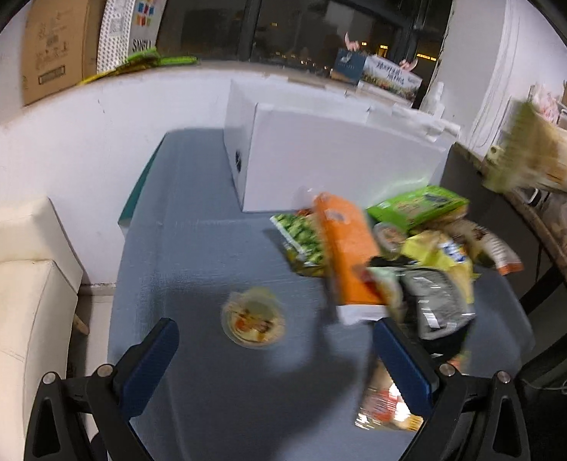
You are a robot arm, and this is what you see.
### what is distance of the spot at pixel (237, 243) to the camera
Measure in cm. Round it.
~22 cm.

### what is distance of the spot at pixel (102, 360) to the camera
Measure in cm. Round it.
~50 cm.

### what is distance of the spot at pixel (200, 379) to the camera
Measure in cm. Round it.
~12 cm.

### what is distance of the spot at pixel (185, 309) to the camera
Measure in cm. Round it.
~16 cm.

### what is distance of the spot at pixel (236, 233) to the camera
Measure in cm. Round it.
~22 cm.

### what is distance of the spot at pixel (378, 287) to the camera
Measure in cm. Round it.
~16 cm.

